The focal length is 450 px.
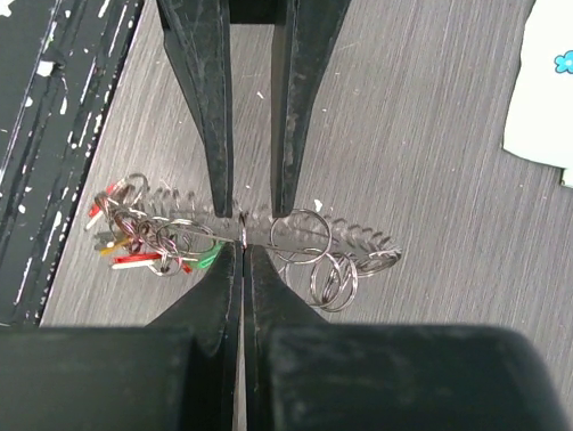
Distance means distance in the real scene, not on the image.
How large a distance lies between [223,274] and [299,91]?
2.25 inches

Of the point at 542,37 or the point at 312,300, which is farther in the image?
the point at 542,37

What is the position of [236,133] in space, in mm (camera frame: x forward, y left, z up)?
(376, 43, 69)

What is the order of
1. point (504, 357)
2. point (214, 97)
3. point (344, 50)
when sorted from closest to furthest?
1. point (504, 357)
2. point (214, 97)
3. point (344, 50)

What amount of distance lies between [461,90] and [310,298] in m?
0.235

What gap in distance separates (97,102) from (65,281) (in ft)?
0.483

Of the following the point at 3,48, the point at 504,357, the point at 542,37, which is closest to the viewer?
the point at 504,357

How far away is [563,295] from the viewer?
1.465 feet

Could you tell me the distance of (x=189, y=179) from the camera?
368mm

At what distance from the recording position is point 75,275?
1.147 ft

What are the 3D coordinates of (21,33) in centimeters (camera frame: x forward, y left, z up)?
(33.4, 21.2, 14.5)

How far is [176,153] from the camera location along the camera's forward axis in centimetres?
36.5

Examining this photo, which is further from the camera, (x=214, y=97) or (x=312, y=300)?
(x=312, y=300)

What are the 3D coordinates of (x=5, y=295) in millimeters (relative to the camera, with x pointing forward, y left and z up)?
(338, 223, -64)

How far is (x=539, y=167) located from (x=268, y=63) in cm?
27.4

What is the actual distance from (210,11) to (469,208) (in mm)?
364

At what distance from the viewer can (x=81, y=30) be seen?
345 millimetres

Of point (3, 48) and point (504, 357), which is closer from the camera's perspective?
point (504, 357)

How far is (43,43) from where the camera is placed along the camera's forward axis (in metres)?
0.338

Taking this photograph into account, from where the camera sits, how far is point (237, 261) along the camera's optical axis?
0.125 metres

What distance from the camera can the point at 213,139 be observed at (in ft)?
0.440

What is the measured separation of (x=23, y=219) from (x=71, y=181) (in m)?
0.048

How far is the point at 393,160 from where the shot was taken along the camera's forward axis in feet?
1.336
